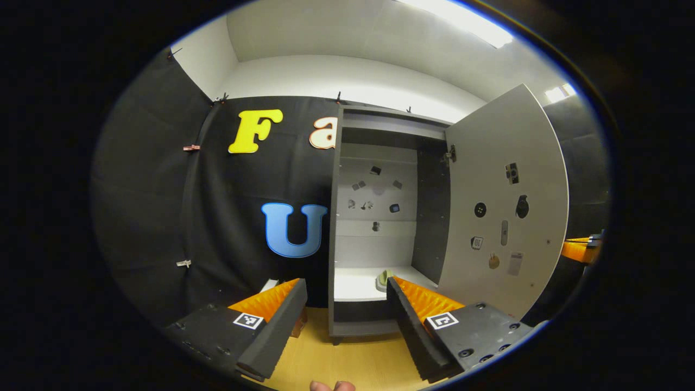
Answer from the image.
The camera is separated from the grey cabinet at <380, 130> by 20.7 inches.
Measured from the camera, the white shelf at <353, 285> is 20.4 inches away.
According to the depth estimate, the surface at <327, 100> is 35.4 inches from the camera.
